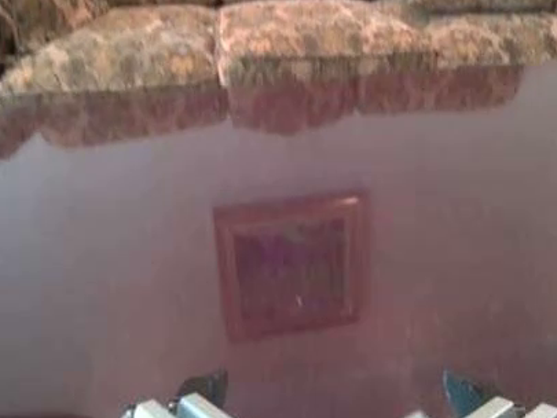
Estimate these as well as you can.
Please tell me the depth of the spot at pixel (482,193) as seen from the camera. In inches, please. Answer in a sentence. It's about 19.5 in away.
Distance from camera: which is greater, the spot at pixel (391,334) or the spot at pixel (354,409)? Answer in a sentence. I think the spot at pixel (391,334).
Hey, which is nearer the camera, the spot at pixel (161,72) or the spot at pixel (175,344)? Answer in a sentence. The spot at pixel (175,344) is nearer.
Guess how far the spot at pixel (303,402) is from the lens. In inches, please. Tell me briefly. 11.8 in from the camera.
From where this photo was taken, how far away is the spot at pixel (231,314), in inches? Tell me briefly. Looks like 14.5 in.
